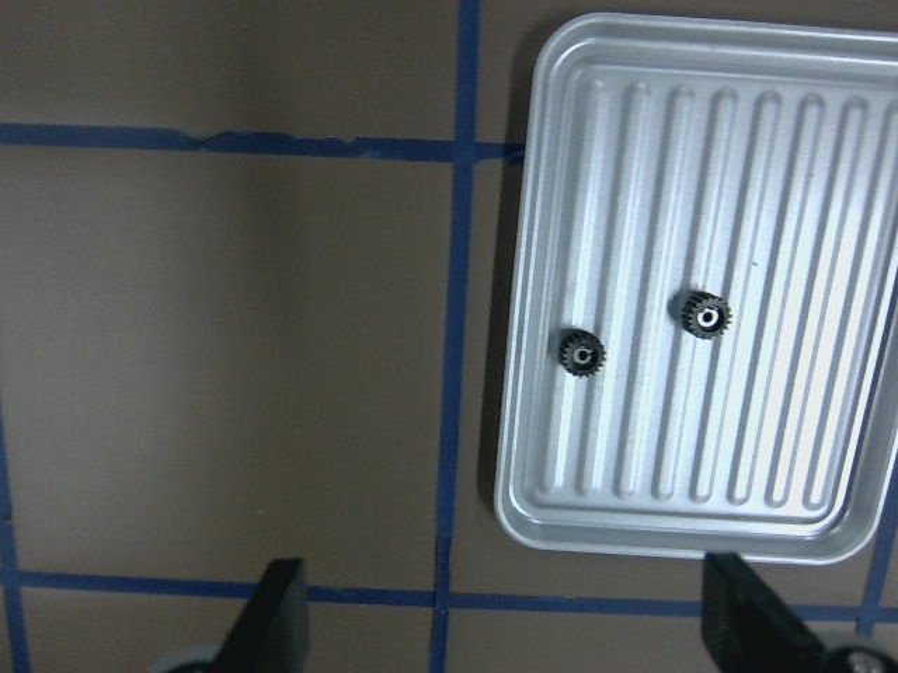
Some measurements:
Once the photo is flipped left to right, which side of the frame holds the ribbed metal tray at 716,157, left or right? -> Left
If we cropped this photo down to only its left half, would the part of the ribbed metal tray at 716,157 still be in it? -> No
